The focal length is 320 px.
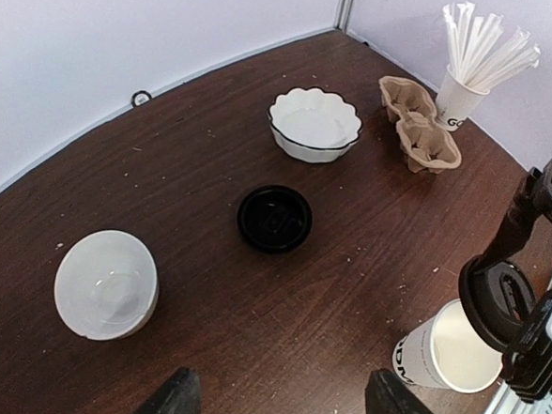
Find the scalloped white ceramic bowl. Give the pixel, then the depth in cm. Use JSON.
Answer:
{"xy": [314, 124], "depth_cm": 48.9}

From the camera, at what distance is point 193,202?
0.407 m

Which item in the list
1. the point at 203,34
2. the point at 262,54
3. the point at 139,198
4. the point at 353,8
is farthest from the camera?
the point at 353,8

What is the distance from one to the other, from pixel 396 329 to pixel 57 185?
51.5 centimetres

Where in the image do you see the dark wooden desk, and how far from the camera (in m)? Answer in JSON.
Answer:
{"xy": [253, 316], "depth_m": 0.335}

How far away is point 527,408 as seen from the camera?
0.272m

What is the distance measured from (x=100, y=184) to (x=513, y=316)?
503 mm

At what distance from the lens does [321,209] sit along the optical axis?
41.6 cm

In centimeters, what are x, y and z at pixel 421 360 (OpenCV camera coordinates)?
(13.1, 13.7, 24.1)

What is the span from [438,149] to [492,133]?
0.253 m

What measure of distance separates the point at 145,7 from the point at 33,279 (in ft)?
1.444

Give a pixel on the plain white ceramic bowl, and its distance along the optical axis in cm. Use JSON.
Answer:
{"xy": [105, 284], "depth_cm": 31.5}

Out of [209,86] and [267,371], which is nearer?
[267,371]

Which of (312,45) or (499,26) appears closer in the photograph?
(499,26)

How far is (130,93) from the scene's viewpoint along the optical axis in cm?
51.6

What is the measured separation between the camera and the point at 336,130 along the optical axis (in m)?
0.484

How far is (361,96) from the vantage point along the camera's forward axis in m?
0.560

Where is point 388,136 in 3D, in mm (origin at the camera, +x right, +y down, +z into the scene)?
(190, -121, 506)

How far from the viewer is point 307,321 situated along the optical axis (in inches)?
13.22

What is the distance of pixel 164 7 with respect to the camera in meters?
0.441
